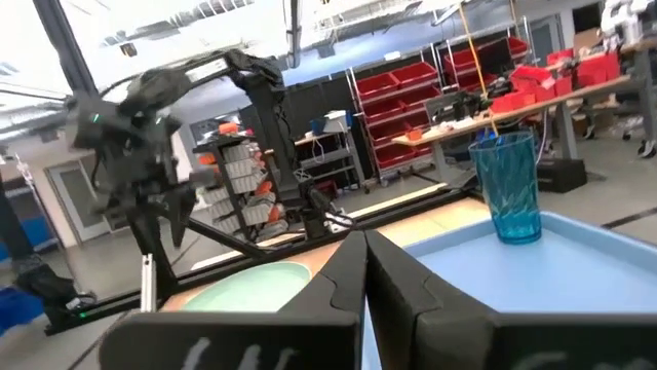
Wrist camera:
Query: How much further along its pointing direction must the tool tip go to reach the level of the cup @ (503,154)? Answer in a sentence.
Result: Measured along the approach axis, the fingertips are short of the cup @ (503,154) by 36.5 cm.
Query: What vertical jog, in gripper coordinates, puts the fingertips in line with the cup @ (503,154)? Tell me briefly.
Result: It's 6.9 cm down in the gripper's frame.
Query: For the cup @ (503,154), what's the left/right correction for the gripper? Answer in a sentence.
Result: The left/right gap between the gripper fingers and the cup @ (503,154) measures 23.8 cm right.
